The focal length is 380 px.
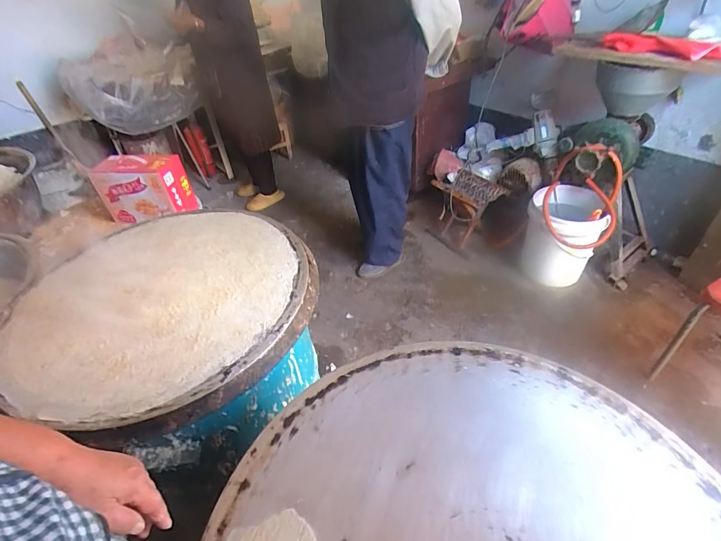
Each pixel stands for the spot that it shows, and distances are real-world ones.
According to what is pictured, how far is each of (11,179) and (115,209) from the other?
48.0 centimetres

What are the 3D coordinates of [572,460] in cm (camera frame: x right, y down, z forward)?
(27.0, 24.3, 48.4)

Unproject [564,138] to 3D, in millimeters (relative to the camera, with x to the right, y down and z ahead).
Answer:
(869, -562, 1617)

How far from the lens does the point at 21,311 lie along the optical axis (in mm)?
803

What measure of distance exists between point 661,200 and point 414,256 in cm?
114.2

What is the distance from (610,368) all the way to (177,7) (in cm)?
269.3

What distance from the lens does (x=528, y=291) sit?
1.72m

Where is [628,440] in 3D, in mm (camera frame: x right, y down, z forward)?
(356, 225, 503)

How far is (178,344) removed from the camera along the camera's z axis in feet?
2.30

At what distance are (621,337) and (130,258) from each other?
1700 mm

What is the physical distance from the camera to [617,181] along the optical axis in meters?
1.49

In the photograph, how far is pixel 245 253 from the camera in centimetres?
89.7

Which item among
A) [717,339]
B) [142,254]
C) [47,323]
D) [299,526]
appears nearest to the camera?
[299,526]

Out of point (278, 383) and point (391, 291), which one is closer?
point (278, 383)

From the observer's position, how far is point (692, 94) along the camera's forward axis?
4.643 feet

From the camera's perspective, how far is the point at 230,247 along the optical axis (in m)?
0.91

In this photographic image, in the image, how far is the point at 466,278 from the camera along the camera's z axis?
183.1cm

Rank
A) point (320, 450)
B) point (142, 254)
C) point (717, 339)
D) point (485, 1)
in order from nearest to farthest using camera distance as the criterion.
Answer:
point (320, 450) → point (142, 254) → point (717, 339) → point (485, 1)

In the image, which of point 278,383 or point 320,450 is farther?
point 278,383

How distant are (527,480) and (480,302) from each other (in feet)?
4.30

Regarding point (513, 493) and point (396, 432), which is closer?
point (513, 493)

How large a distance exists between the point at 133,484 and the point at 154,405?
24.9 centimetres

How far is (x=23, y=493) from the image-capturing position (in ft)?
0.90
